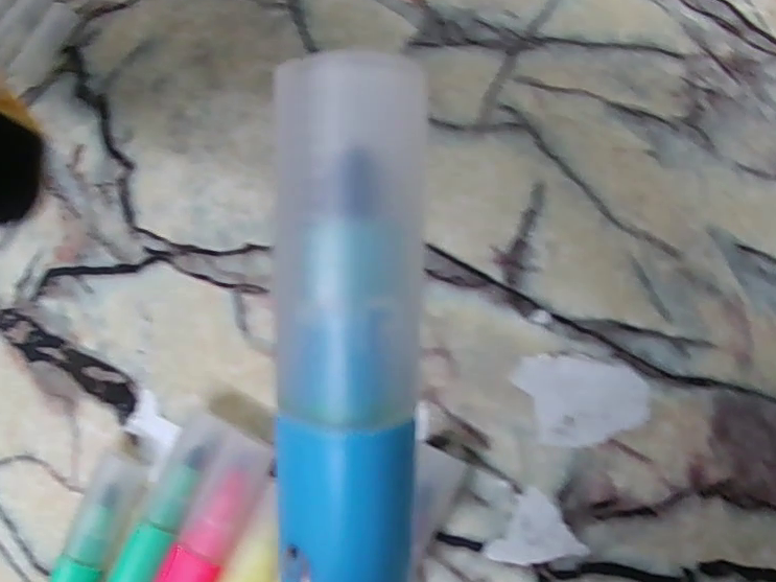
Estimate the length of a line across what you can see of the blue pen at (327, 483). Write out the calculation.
True span ~ 1.4 cm
Edges: (278, 483), (413, 483)
Span in pixels = 413 - 278 = 135 px
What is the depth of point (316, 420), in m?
0.067
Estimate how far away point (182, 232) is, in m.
0.215
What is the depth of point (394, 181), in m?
0.063
